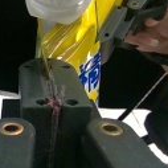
How far into the scene is the spot at [95, 134], counting from the camera? Report lengths in mm. Roughly is fine. I'd estimate 76mm.
Would you say the spot at [29, 74] or the spot at [2, 147] is farther from the camera? The spot at [29, 74], it's more distant.
Give an estimate of the distance between the spot at [95, 134] and the spot at [29, 74]. Report lengths in mm. Roughly is fine. I get 38mm.
